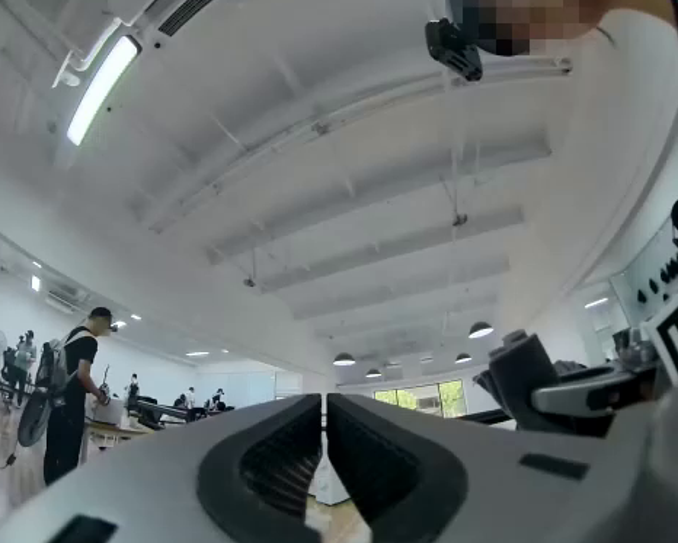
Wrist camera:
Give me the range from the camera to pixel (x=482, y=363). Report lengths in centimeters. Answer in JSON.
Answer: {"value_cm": 598.7}
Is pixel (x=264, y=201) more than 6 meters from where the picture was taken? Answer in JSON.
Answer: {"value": false}
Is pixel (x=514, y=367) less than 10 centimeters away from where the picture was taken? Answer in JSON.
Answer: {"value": false}
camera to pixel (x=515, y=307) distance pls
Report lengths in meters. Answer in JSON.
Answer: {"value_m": 5.327}
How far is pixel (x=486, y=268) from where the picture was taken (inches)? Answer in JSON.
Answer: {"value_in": 172.3}
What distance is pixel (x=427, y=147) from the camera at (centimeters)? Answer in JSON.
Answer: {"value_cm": 236.7}
